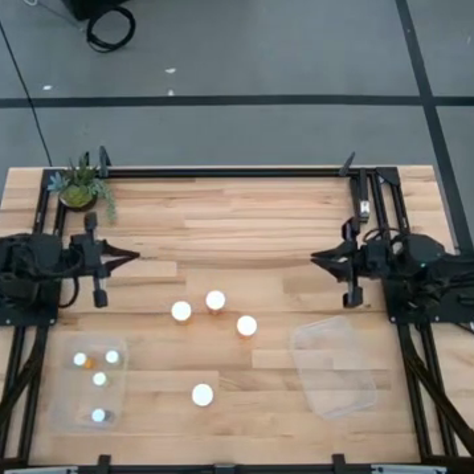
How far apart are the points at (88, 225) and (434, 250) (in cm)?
64.8
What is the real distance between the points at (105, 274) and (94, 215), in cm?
11.4
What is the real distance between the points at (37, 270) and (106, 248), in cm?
13.3
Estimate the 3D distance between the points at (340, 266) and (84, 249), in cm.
48.8
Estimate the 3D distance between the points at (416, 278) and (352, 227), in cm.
17.1
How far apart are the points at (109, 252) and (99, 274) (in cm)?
4.6
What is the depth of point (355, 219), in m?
0.859
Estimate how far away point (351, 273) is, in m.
0.842
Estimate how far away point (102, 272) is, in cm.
79.5
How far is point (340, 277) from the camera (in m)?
0.848
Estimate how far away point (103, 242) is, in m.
0.800
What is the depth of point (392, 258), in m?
0.843
